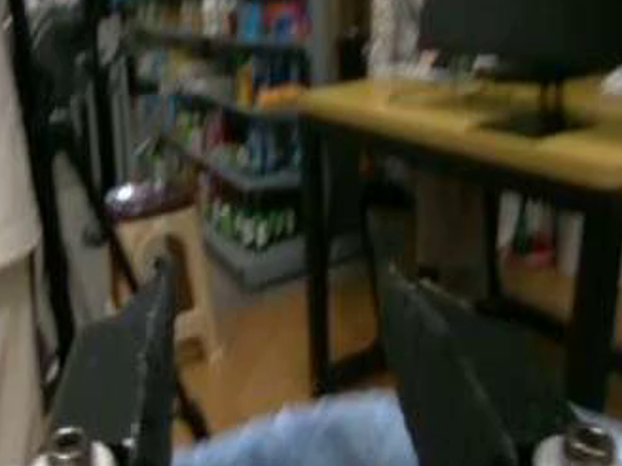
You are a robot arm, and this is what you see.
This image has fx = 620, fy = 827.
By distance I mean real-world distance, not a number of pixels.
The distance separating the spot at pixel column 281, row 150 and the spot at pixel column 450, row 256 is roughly 1.04 m.
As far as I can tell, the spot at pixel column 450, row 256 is 2.03 m from the camera.
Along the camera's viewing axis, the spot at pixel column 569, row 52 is 1.17 m out.
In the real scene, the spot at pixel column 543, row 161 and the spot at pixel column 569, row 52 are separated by 0.16 m, point to point.
